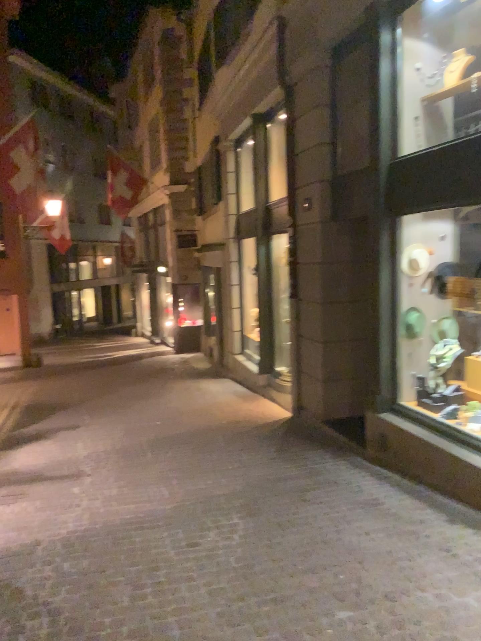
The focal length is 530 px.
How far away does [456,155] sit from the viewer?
13.6ft

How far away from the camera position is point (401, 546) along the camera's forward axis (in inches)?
132

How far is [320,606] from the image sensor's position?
9.16 feet

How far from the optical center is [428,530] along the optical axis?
11.6ft

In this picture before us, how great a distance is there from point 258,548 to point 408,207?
3.05 metres

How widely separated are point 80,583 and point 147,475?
1.81 meters

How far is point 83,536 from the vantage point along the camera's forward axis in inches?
148

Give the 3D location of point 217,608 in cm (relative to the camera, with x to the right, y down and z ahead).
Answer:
(-11, 157, 284)

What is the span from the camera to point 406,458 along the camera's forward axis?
4.69 meters

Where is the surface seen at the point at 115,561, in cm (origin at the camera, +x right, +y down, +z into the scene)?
(-79, 157, 338)

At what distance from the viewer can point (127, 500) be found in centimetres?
437

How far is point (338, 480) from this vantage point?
4.60 m

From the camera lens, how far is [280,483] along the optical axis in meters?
4.61

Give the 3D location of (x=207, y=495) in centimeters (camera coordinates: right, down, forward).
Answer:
(-26, 151, 441)
